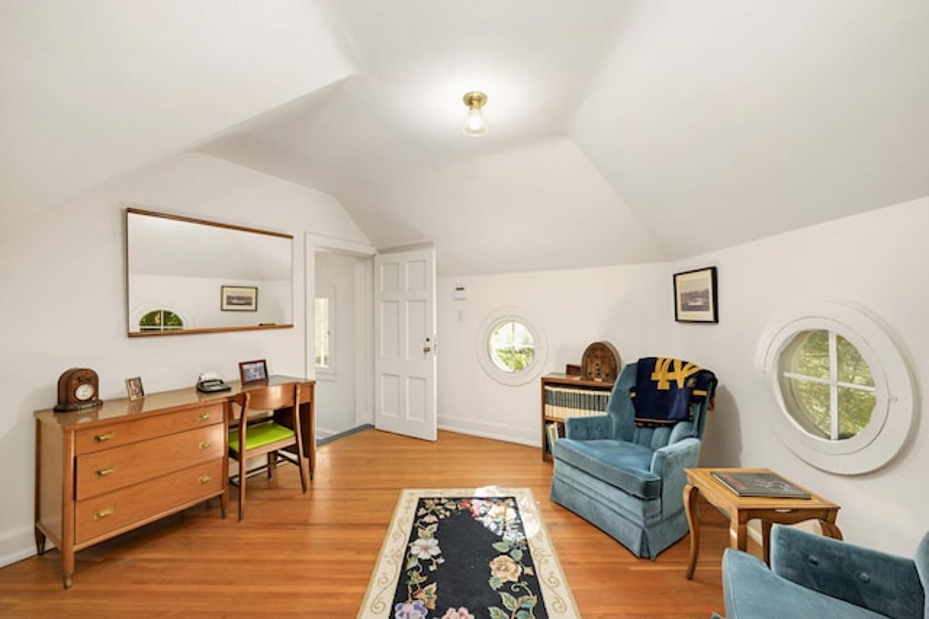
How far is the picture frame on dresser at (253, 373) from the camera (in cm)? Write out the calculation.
Edge pixels: (239, 373), (267, 369)
Actual span ≈ 22.4 cm
Span in the image = √((267 − 239)² + (373 − 369)²) = 28 px
Focal length ≈ 370 px
Depth = focal length × actual span ÷ span in the image = 370 × 22.4 ÷ 28 = 296.0 cm
